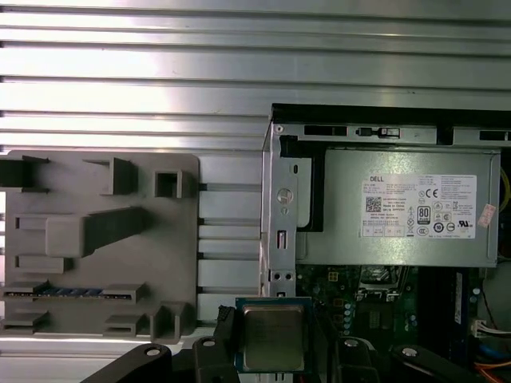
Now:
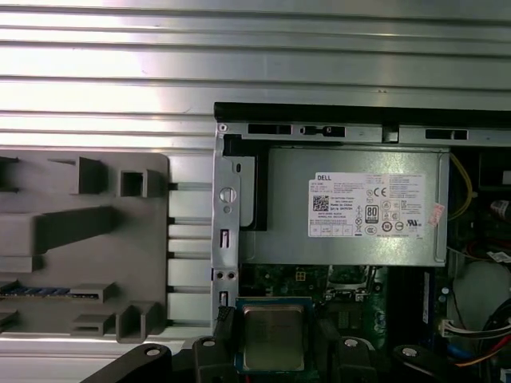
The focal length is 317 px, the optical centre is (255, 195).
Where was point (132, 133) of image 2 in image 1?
[162, 134]
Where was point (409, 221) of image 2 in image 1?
[460, 222]
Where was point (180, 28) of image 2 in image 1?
[210, 29]
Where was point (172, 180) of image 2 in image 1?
[202, 181]
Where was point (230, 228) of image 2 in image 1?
[287, 229]
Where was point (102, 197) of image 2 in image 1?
[132, 198]
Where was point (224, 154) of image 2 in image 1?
[281, 155]
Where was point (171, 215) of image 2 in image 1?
[201, 215]
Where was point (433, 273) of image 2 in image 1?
[467, 273]
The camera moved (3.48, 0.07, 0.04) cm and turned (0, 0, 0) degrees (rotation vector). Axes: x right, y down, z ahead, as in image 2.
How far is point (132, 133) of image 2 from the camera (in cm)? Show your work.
Match in image 1: (162, 134)
Lens distortion: small
Without the rotation = (162, 134) rotated by (0, 0, 0) degrees = (162, 134)
Parallax in x = 162 − 132 = 30 px
Pixels from centre = 162 − 255 = -93 px
Depth = (focal length × move right − pixels from centre × move ahead) / parallax = (317 × 3.48 − (-93) × 0.04) / 30 = (1103.16 − (-3.72)) / 30 = 1106.88 / 30 = 36.9 cm
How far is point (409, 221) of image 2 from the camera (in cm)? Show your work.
Match in image 1: (460, 222)
Lens distortion: small
Without the rotation = (460, 222) rotated by (0, 0, 0) degrees = (460, 222)
Parallax in x = 460 − 409 = 51 px
Pixels from centre = 460 − 255 = 205 px
Depth = (focal length × move right − pixels from centre × move ahead) / parallax = (317 × 3.48 − 205 × 0.04) / 51 = (1103.16 − 8.2) / 51 = 1094.96 / 51 = 21.5 cm
